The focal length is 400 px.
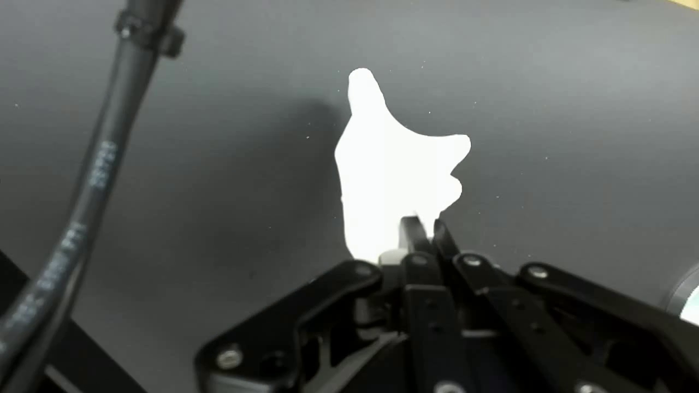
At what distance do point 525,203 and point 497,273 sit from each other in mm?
357

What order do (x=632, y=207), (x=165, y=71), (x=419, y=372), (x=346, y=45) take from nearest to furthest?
1. (x=419, y=372)
2. (x=165, y=71)
3. (x=346, y=45)
4. (x=632, y=207)

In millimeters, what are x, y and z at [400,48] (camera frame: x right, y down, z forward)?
(46, -142, 381)

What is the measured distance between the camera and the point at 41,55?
0.324 meters

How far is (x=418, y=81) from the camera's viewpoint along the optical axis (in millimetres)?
392

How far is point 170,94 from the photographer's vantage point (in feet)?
1.147

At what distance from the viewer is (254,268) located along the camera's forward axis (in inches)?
15.80

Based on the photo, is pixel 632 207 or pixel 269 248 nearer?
pixel 269 248

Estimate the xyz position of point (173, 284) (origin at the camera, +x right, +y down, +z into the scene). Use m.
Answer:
(-0.172, 0.084, 0.389)

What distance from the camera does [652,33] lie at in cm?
43.5

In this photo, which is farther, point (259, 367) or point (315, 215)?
point (315, 215)

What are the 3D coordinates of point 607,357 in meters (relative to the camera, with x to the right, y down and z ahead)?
(0.066, 0.041, 0.103)

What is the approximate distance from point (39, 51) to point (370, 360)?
379mm

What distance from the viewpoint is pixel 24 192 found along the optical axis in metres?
0.344

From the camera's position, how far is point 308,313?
99mm

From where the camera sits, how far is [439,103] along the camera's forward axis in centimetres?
40.1

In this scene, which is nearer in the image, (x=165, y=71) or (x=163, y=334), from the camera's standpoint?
(x=165, y=71)

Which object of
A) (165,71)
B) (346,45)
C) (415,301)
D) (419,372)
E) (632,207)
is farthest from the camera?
(632,207)

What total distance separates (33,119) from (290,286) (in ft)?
0.877

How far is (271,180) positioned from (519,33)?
28.7 centimetres

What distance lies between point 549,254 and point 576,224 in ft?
0.157

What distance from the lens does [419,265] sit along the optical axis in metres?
0.125

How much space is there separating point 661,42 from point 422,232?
0.464 meters
